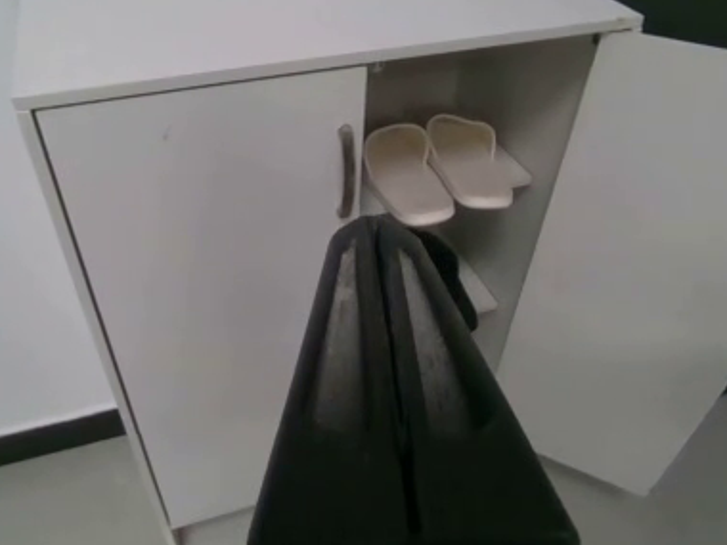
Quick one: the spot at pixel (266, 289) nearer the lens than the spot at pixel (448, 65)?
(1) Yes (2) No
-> 1
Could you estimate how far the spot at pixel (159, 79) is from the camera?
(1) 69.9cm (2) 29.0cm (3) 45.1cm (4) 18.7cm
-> 3
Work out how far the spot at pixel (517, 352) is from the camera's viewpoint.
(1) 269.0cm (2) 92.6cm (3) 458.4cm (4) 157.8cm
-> 2
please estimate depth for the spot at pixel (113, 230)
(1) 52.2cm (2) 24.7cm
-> 1
